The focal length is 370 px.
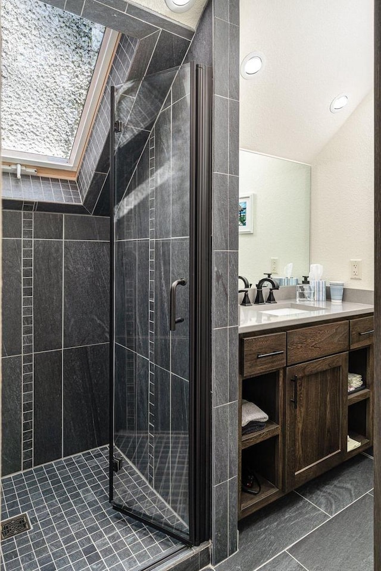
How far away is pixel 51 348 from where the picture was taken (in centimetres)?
215

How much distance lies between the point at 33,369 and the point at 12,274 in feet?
1.78

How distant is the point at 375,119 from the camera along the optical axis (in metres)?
0.34

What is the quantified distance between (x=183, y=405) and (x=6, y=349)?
42.9 inches

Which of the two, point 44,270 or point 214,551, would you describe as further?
point 44,270

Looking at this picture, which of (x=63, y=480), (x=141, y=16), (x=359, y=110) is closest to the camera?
(x=141, y=16)

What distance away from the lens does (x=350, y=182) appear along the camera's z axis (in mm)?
2543

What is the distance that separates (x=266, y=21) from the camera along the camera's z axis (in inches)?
73.1

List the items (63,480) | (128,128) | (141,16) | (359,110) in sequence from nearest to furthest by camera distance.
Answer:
(141,16), (128,128), (63,480), (359,110)

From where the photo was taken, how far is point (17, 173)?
1.89 m

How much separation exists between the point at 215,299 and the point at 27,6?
141 centimetres

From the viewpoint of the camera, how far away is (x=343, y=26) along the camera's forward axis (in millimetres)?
2041

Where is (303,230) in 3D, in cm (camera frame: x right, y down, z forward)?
(83, -40, 274)

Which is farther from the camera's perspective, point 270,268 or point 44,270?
point 270,268

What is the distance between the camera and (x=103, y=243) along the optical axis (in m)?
2.28

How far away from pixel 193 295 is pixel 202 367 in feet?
0.93

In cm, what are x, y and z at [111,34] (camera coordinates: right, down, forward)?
(-33, -105, 156)

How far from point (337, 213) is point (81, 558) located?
2454 mm

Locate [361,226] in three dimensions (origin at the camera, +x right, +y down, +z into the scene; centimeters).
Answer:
(115, -40, 251)

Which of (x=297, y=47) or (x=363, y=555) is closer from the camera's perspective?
(x=363, y=555)

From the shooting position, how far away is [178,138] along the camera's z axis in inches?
57.3

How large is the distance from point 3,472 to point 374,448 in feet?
7.39

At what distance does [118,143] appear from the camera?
1.63 m
